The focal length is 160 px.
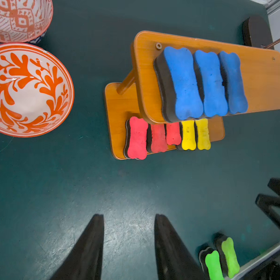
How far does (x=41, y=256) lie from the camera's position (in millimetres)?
225

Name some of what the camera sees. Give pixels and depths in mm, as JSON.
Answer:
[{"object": "orange two-tier wooden shelf", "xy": [260, 79], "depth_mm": 252}]

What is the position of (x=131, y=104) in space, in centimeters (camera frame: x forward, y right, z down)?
(30.1, -1.7, -6.4)

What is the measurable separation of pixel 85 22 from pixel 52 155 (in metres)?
0.237

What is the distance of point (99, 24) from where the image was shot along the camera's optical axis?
29.6 cm

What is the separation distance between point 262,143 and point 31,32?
61.6 cm

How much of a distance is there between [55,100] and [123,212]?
8.30 inches

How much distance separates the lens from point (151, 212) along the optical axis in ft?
1.013

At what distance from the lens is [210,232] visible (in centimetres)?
37.0

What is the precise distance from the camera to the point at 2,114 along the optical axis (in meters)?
0.195

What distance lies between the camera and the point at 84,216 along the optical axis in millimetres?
255

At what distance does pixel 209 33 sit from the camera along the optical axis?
0.436 meters

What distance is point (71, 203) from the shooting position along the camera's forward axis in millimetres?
248

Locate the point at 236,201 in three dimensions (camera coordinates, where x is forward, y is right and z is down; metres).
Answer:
(0.415, 0.240, 0.143)

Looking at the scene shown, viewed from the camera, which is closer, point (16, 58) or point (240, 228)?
point (16, 58)

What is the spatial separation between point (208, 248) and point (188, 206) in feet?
0.318

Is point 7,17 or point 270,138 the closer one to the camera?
point 7,17

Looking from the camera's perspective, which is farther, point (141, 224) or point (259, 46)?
point (259, 46)
